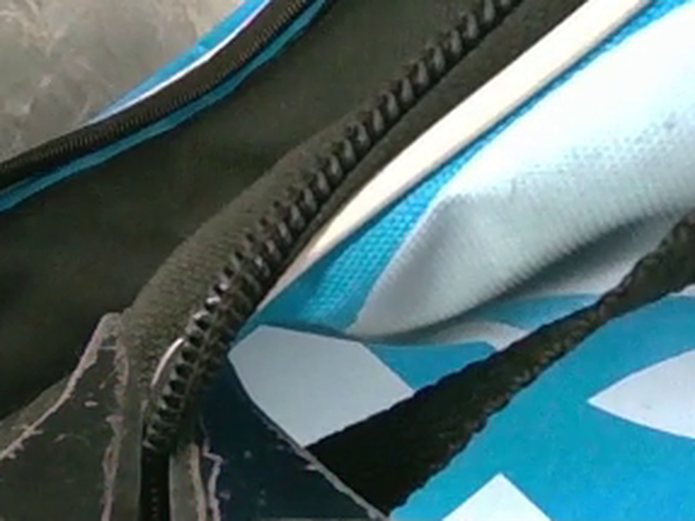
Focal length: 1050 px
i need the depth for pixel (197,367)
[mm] 105
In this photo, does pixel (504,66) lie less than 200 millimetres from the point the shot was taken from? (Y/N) Y.
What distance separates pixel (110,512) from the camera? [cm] 7.8
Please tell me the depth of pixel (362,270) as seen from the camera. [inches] 5.0
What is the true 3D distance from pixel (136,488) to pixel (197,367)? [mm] 21
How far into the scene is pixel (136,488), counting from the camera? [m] 0.086
